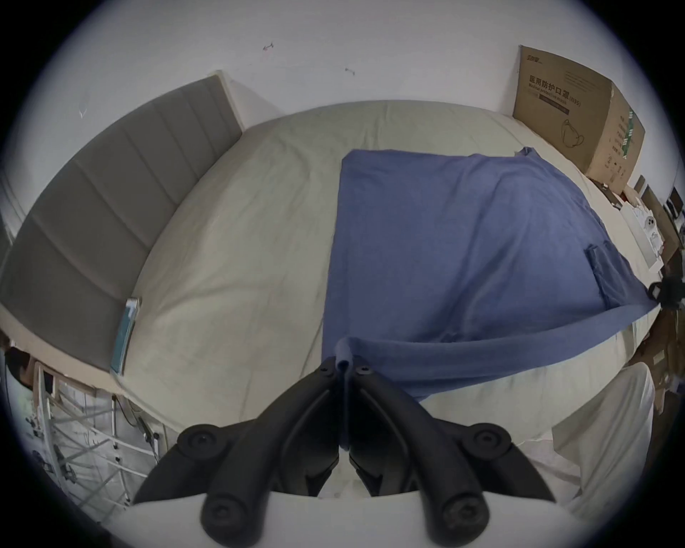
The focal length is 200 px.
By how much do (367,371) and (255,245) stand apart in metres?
0.263

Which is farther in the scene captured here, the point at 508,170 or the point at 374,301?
the point at 508,170

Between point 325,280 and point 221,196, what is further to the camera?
point 221,196

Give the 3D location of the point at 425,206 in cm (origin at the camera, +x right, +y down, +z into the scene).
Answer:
(12.3, -10.2, 27.5)

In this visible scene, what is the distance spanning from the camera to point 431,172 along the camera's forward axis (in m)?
0.318

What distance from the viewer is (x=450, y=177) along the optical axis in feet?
1.001

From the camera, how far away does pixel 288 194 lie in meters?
0.346

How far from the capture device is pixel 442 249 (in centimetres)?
23.1

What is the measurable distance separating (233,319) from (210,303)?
0.054 metres

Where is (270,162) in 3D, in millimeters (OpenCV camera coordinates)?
(-183, -284, 444)

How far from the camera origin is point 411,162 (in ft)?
1.107

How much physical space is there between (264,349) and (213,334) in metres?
0.081

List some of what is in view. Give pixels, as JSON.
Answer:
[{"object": "grey padded headboard", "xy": [111, 208]}]

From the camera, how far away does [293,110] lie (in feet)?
2.496

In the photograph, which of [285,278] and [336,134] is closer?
[285,278]

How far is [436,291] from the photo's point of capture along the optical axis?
0.670 feet

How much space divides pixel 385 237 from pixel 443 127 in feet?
1.673

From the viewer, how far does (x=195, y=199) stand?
440 millimetres
